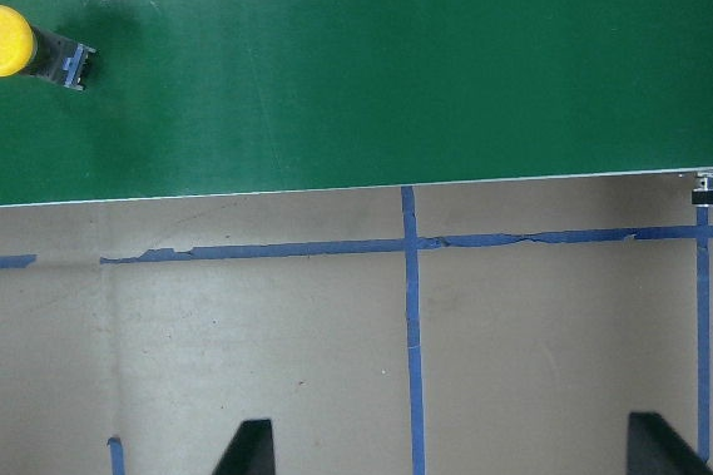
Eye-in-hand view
To reach the yellow button at x=18, y=43, how far do I go left or right, up or down, forward or back in inches? Round it. Don't use digits.
Left by nine inches, up by five inches, forward by seven inches
